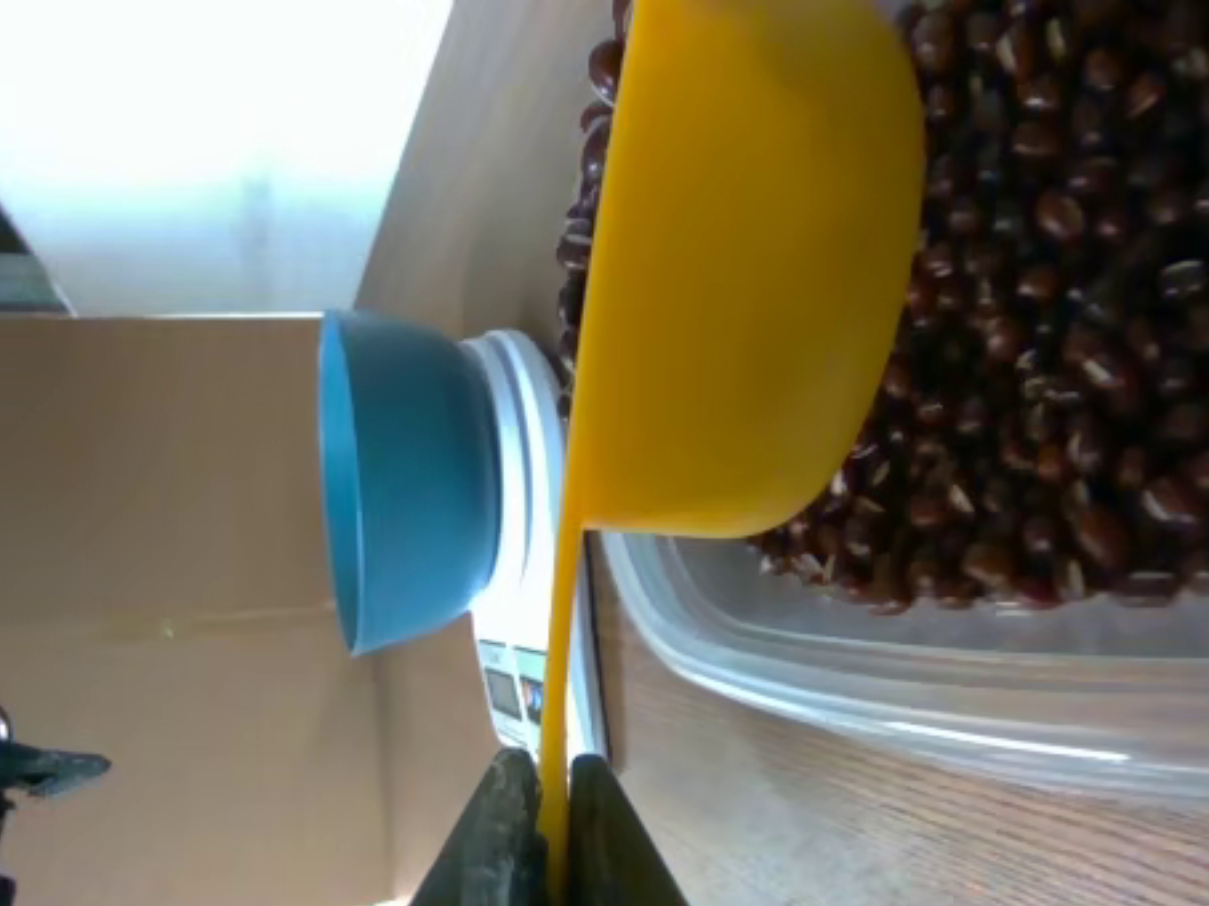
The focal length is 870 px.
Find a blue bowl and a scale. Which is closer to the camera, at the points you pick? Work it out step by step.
Blue bowl: at (406, 403), depth ~ 36.6 cm
Scale: at (512, 603), depth ~ 43.0 cm
Compare the depths: 36.6 < 43.0
Closer to the camera: blue bowl
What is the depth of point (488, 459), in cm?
38.6
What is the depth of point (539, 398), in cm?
39.8
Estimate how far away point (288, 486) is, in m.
1.209
